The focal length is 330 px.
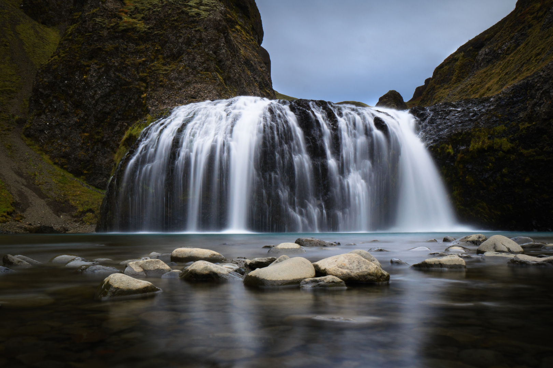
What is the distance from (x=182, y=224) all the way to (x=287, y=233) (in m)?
5.79

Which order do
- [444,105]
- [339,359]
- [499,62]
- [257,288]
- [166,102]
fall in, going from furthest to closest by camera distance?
[499,62], [166,102], [444,105], [257,288], [339,359]

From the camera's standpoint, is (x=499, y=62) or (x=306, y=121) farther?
(x=499, y=62)

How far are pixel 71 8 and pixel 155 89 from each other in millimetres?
42548

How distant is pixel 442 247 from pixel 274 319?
294 inches

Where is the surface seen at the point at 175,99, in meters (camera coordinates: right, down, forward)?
(-9.38, -7.91, 30.84)

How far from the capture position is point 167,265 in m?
5.46

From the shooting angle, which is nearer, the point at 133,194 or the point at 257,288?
the point at 257,288

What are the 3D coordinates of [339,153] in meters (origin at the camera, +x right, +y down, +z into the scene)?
(3.71, -1.81, 19.56)

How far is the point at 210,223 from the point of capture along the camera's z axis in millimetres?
17766

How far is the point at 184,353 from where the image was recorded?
83.7 inches

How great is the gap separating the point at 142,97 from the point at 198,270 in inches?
1231

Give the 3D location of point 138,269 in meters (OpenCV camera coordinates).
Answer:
(-2.14, 1.33, 5.13)

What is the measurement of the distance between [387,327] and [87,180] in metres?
33.6

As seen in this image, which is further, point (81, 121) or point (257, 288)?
point (81, 121)

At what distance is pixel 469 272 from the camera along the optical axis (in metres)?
5.17

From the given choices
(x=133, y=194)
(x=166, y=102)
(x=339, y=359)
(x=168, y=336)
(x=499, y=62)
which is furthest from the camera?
(x=499, y=62)

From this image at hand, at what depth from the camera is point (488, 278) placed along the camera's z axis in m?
4.65

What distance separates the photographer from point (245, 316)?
299 centimetres

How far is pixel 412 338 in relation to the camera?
2.38 m

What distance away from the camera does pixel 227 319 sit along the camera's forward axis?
9.48 feet

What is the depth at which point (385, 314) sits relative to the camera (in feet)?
9.99

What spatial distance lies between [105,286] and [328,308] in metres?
2.44
